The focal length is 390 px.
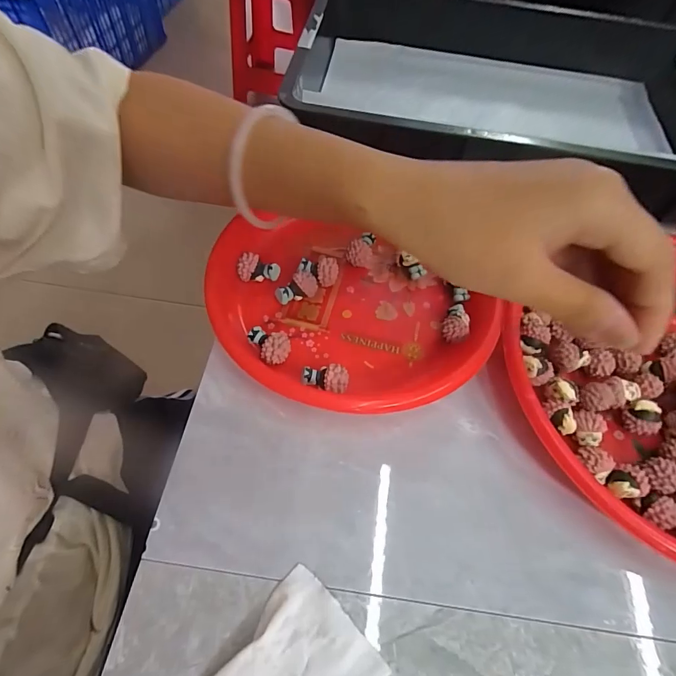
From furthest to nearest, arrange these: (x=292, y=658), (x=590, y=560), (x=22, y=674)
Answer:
(x=22, y=674) > (x=590, y=560) > (x=292, y=658)

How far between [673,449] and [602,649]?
0.390 ft

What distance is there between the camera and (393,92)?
17.67 inches

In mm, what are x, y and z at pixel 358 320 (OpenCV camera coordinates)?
(14, -13, 278)

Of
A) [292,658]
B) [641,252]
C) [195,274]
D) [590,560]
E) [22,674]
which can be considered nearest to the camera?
[641,252]

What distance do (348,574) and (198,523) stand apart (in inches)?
3.32

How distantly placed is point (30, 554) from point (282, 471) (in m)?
0.201

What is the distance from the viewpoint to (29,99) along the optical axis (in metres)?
0.187

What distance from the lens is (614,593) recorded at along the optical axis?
0.207 meters

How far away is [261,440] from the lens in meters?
0.236

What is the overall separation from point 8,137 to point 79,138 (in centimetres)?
3.2

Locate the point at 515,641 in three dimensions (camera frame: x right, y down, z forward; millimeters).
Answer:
(88, 150, 193)

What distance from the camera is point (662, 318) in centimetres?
16.1

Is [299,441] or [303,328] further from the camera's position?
[303,328]

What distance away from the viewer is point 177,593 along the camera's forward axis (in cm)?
19.4

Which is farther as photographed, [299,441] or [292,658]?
[299,441]

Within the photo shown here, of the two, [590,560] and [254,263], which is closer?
[590,560]

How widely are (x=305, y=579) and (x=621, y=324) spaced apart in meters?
0.189

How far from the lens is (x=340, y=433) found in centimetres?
23.9

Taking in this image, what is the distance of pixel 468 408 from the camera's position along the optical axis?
0.252 m

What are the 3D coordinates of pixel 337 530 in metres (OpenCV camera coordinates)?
(0.000, 0.105, 0.213)

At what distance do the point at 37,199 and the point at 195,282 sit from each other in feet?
3.457

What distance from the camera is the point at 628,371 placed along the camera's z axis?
260mm
